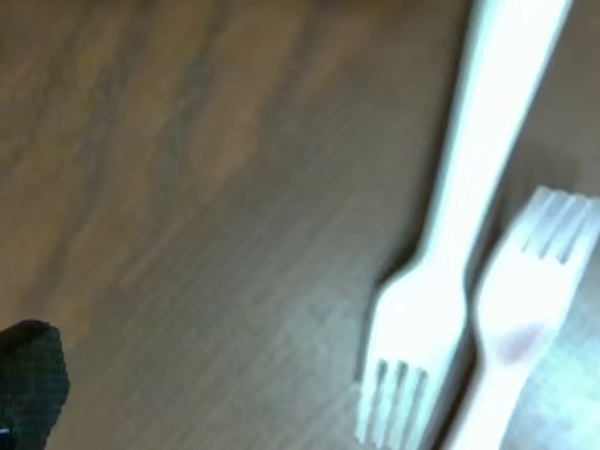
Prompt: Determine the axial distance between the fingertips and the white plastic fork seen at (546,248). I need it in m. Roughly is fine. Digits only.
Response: 0.08

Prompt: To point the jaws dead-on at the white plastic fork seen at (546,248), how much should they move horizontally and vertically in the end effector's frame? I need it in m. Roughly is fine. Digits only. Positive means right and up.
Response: (+0.06, -0.03)

